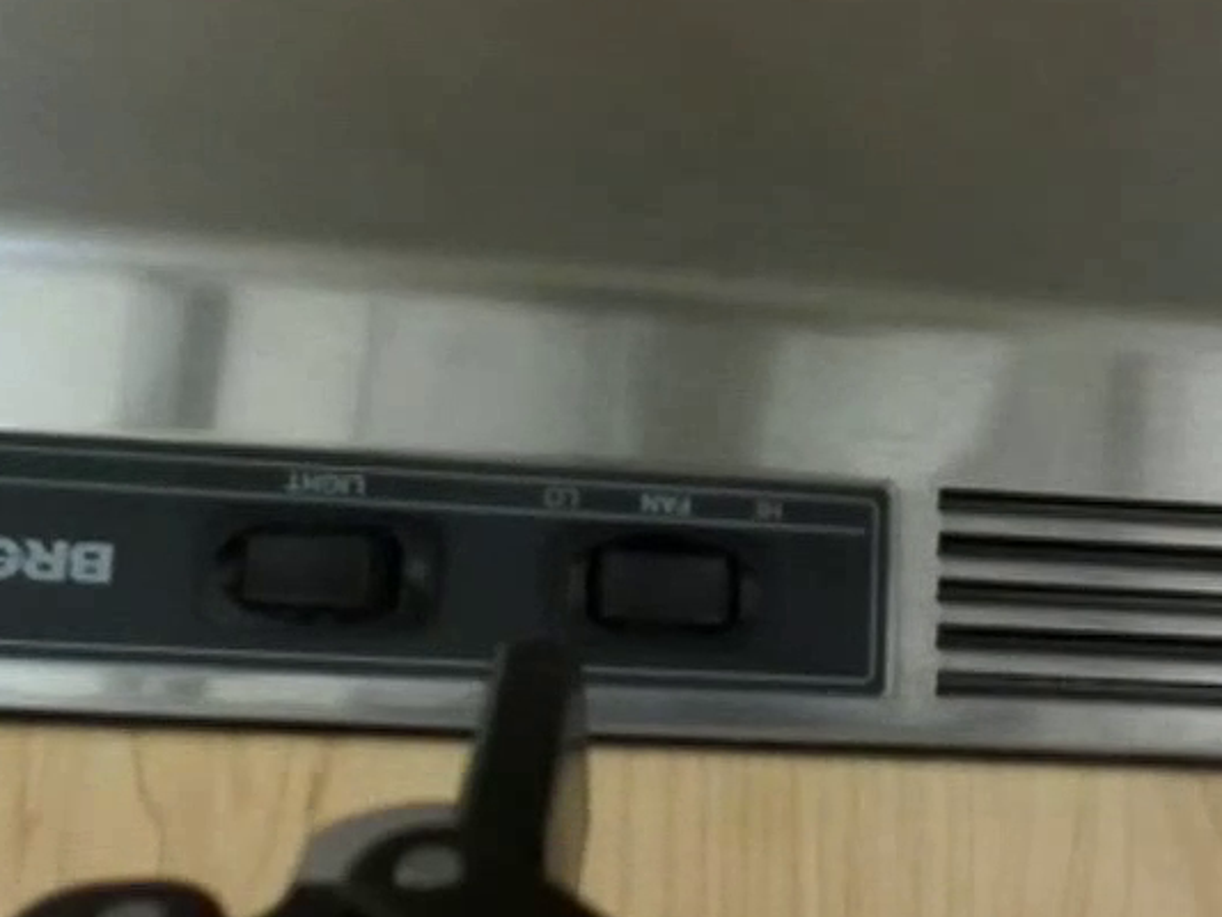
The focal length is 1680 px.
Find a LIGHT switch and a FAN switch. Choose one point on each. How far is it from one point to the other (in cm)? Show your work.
LIGHT switch: pixel (315, 571), depth ~ 22.5 cm
FAN switch: pixel (663, 583), depth ~ 23.0 cm
Difference in the image plane ~ 4.7 cm
Depth difference = 23.0 - 22.5 = 0.5 cm
Distance = sqrt(difference in the image plane**2 + depth difference**2) = sqrt(4.7**2 + 0.5**2) = 4.7 cm
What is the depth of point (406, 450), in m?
0.231
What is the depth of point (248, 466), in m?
0.228
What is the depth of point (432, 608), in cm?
22.9
